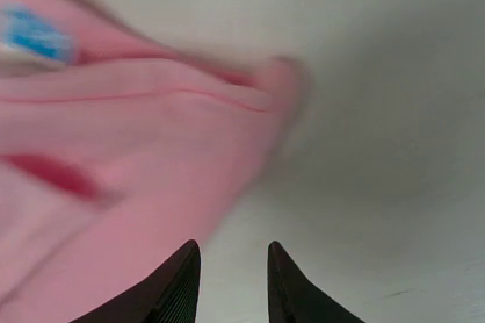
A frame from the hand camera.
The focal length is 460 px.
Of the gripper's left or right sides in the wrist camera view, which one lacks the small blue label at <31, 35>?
right
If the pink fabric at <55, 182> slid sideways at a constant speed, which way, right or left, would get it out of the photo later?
right
